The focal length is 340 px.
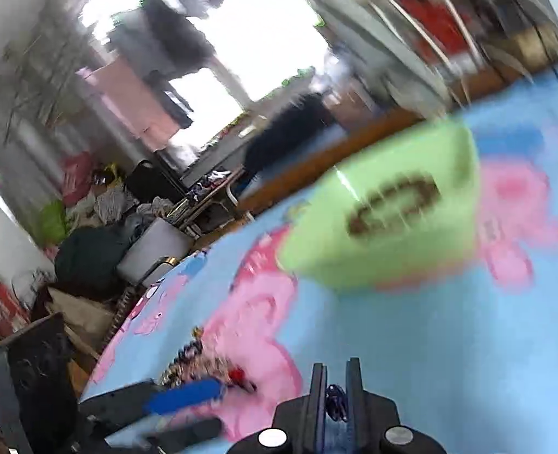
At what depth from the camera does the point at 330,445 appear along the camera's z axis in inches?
6.66

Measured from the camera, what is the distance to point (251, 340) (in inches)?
12.75

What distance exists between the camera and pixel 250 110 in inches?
82.62

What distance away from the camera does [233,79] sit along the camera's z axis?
211.3 centimetres

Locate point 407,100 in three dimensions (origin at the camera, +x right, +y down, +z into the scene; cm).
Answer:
(19.1, -20.8, 47.4)

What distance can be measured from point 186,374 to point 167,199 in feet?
7.49

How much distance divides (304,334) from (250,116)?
6.639ft

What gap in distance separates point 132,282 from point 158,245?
279mm

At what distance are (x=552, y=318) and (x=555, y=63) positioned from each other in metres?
0.43

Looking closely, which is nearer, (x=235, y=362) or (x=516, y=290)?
(x=516, y=290)

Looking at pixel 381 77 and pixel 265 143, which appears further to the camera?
pixel 265 143

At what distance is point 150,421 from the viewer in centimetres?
20.0

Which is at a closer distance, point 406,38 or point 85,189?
point 406,38

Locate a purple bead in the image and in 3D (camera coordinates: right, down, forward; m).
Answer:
(336,401), at (0.019, 0.061, 0.105)

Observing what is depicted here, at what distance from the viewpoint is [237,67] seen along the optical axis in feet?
6.77

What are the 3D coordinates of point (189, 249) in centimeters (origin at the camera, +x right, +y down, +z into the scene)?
(-59.1, 13.3, 214.1)

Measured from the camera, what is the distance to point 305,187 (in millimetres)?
631

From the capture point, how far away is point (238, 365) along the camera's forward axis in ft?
1.00
